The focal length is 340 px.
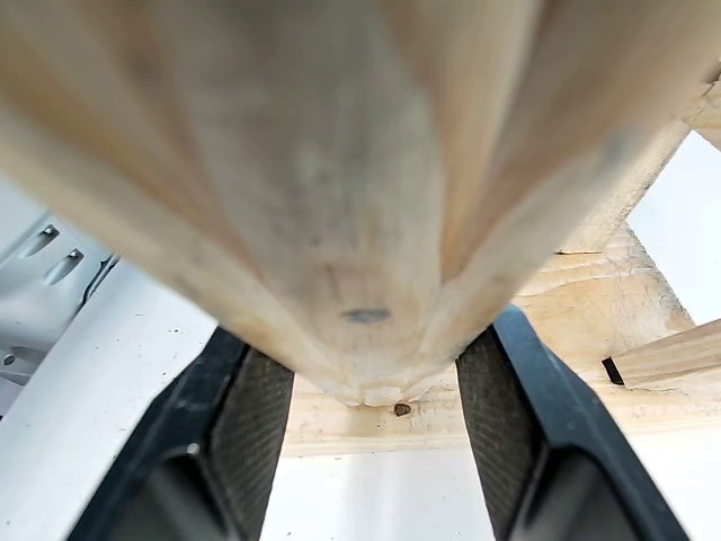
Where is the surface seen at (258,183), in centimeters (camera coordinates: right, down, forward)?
(-1.3, -1.2, 4.1)

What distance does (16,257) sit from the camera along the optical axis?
0.617 feet

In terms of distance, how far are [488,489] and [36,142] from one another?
89mm

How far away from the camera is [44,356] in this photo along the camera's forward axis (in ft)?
0.703

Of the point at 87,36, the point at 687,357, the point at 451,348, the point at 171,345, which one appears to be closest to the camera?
the point at 87,36

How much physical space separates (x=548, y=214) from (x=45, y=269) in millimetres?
267

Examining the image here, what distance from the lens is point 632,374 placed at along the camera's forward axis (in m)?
0.174

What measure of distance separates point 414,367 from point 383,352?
0.013 meters

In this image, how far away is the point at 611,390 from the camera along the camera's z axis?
0.176 meters

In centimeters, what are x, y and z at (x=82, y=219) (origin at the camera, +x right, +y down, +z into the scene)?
(-3.6, -0.8, 4.4)

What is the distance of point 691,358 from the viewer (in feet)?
0.486

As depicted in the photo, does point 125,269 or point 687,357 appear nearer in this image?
point 687,357

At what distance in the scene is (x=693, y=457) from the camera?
16.3 cm

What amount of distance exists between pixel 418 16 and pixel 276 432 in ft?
0.249

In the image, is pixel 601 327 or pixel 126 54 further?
pixel 601 327

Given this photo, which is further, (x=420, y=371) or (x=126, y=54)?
(x=420, y=371)

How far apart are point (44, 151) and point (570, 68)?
0.181ft

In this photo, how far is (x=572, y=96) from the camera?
0.119 ft

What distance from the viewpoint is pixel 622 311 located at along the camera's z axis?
208mm

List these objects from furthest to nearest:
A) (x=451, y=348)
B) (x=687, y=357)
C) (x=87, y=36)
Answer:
(x=687, y=357) > (x=451, y=348) > (x=87, y=36)

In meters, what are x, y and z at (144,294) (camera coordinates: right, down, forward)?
(-0.146, 0.007, 0.227)

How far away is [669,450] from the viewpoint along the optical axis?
164 mm

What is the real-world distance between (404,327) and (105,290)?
0.804 feet
